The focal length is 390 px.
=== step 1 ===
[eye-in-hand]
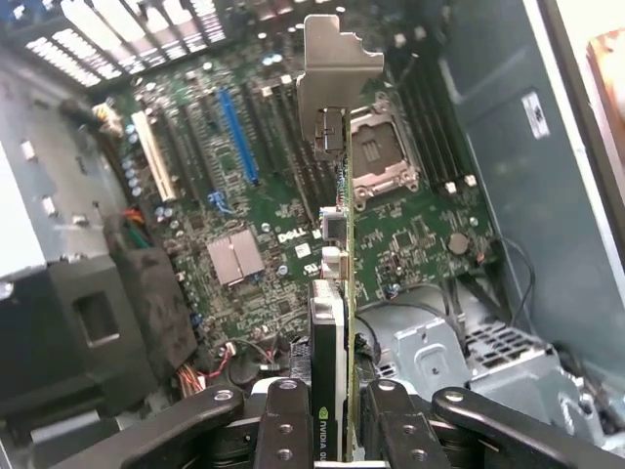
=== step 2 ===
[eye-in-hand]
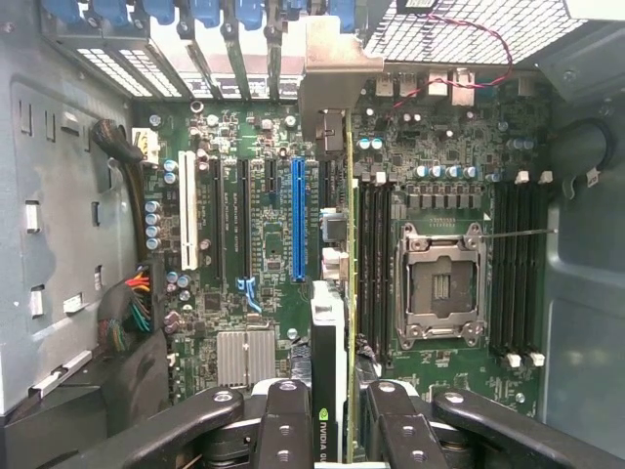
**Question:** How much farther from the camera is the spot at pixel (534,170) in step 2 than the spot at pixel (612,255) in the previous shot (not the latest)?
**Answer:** 75 mm.

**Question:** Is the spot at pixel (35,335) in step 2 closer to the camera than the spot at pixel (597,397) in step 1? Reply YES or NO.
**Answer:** YES.

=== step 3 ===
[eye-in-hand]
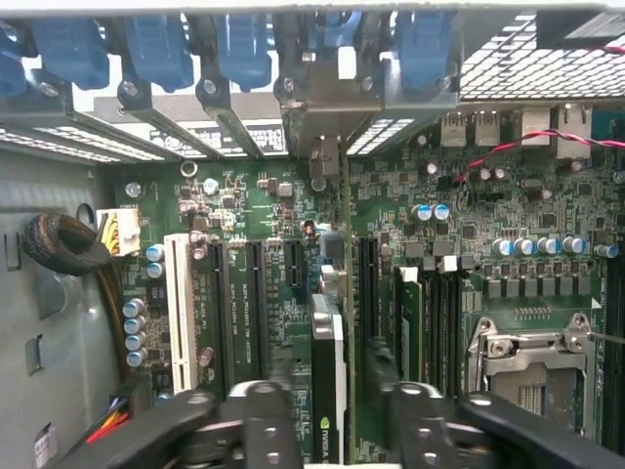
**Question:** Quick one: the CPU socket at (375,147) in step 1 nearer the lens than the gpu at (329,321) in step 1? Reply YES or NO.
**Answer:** NO.

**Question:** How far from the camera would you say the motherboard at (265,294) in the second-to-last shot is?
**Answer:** 301 mm.

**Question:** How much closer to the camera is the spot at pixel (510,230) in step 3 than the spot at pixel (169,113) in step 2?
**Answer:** 69 mm.

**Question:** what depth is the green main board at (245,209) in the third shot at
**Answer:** 210 mm.

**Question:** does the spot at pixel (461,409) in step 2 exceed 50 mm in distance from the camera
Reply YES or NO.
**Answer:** YES.

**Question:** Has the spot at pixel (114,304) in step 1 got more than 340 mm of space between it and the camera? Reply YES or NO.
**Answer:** NO.

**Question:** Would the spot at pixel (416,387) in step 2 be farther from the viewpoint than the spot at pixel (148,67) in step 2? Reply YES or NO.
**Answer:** YES.

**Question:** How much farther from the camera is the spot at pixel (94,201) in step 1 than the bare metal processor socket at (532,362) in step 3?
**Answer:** 91 mm.

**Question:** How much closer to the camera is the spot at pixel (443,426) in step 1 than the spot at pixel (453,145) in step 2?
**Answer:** 211 mm.

